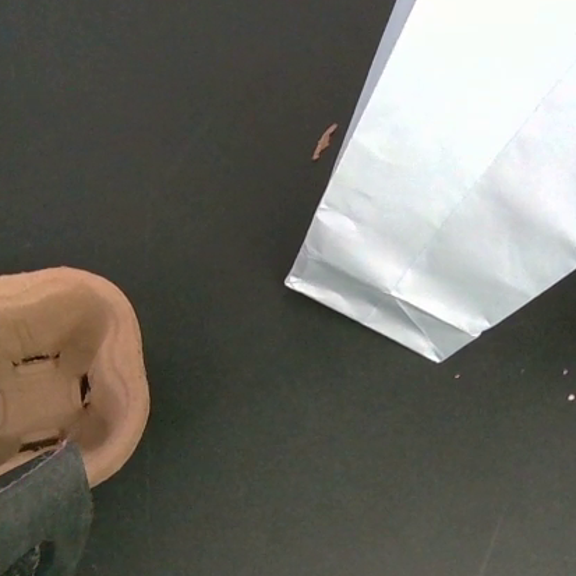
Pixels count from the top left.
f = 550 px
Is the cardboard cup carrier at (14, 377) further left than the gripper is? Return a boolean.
true
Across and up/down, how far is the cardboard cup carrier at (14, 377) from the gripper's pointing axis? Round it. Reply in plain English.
The in-plane displacement from the gripper axis to the cardboard cup carrier at (14, 377) amounts to 6 in left and 3 in down.
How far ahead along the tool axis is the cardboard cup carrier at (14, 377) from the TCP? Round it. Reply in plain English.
The approach depth from the fingertips to the cardboard cup carrier at (14, 377) is about 6 in.
